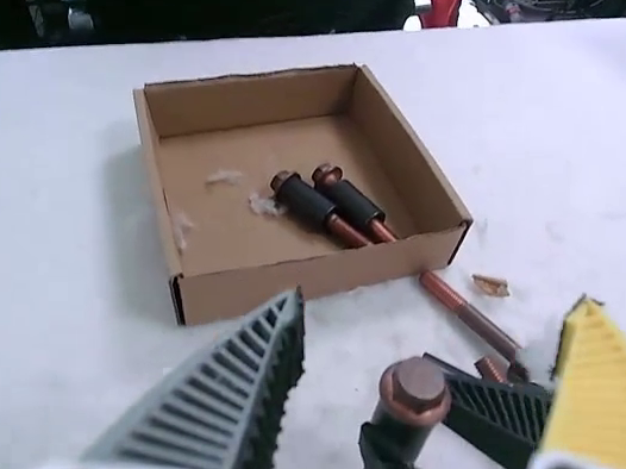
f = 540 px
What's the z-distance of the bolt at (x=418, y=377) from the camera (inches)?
6.1
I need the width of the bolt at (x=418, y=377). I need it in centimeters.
1.5
